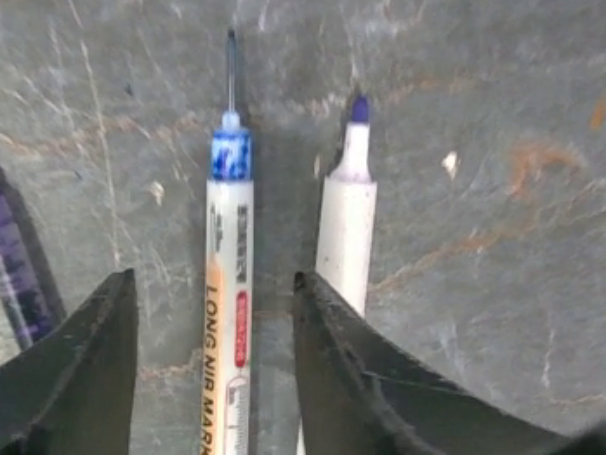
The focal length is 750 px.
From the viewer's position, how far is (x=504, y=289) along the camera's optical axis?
0.645 ft

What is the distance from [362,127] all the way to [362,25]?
0.082 feet

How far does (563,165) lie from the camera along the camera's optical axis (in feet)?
0.634

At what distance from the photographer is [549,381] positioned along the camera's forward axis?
20.3 centimetres

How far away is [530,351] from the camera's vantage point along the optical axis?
0.201 metres

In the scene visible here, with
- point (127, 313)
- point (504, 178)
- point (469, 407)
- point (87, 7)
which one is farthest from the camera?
point (504, 178)

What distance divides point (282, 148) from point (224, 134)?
0.055 ft

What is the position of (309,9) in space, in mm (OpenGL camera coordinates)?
(1, 52, -179)

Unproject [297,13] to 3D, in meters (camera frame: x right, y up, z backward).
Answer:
(-0.002, 0.051, -0.178)

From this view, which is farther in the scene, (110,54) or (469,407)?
(110,54)

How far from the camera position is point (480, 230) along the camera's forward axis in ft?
0.634

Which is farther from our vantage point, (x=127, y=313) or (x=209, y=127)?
(x=209, y=127)

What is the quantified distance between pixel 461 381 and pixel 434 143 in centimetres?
6.2

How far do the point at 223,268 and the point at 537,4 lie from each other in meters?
0.099

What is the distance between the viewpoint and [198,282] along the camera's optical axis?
0.611 ft

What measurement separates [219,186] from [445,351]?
73 mm

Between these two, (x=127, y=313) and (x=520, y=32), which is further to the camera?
(x=520, y=32)

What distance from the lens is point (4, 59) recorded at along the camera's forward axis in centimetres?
17.1

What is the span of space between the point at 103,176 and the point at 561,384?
0.129 m

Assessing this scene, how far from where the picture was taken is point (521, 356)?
7.89 inches

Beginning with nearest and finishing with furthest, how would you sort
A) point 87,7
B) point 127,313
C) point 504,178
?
point 127,313, point 87,7, point 504,178

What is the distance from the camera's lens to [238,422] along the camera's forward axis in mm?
181

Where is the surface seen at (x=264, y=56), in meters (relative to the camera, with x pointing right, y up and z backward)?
(-0.010, 0.041, -0.179)
